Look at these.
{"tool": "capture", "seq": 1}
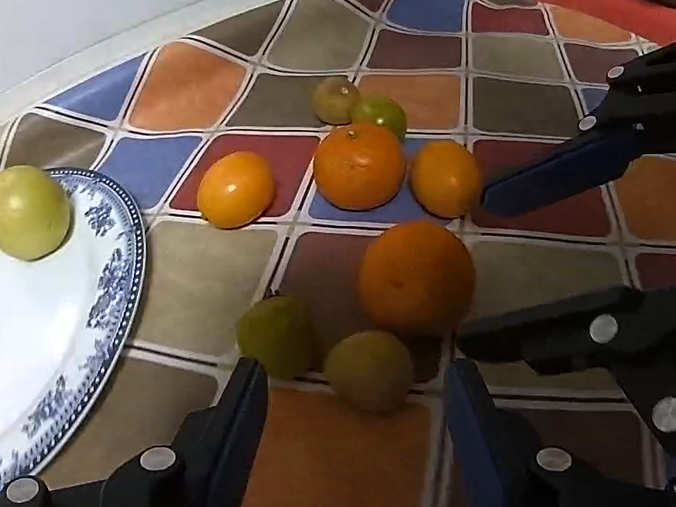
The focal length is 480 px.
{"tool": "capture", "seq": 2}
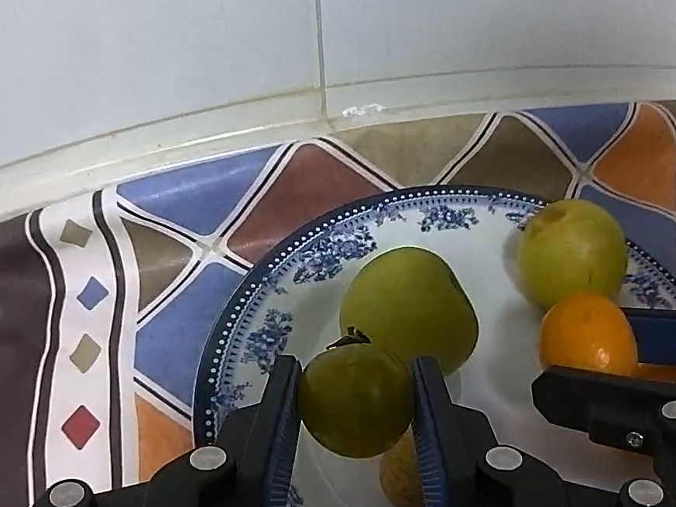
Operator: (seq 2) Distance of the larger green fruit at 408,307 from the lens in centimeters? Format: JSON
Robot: {"value_cm": 15.1}
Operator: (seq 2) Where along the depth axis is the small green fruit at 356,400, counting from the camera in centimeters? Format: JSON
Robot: {"value_cm": 9.9}
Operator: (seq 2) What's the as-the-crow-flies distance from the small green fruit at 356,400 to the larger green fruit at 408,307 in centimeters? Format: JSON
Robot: {"value_cm": 5.7}
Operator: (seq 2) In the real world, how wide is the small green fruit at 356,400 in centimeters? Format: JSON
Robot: {"value_cm": 2.7}
